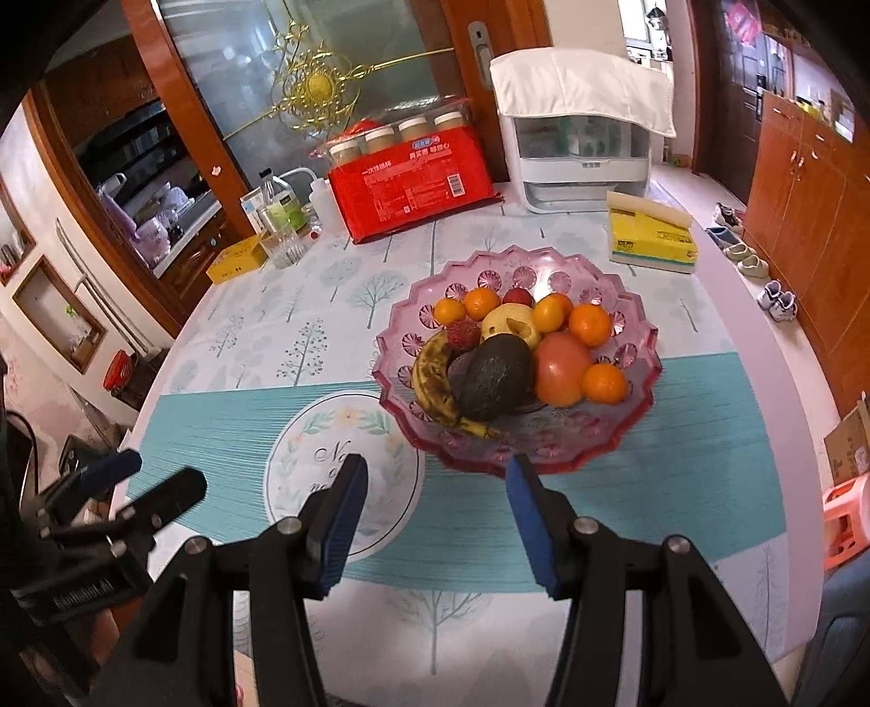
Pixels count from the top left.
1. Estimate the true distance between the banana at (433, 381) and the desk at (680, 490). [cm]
26.2cm
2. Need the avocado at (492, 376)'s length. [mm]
79mm
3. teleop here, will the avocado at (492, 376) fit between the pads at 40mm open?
no
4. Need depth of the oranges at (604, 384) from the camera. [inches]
9.8in
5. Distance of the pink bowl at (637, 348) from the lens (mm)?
274mm
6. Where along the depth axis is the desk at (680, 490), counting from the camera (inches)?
9.3in
